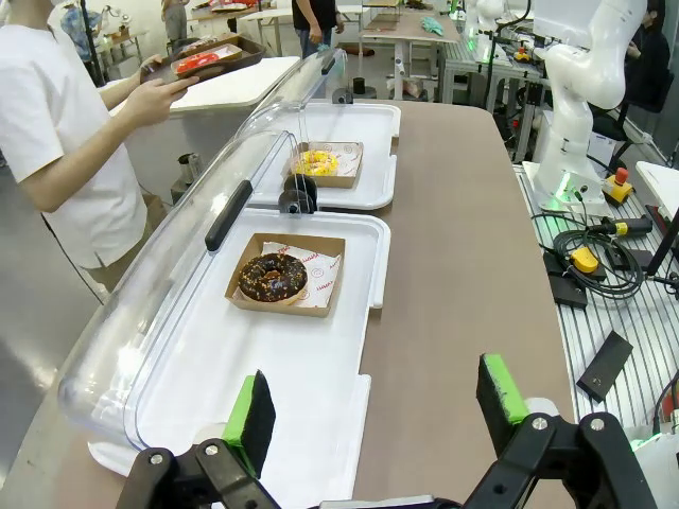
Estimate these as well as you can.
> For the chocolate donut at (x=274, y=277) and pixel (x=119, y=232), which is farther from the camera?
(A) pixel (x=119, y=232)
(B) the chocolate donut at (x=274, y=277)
A
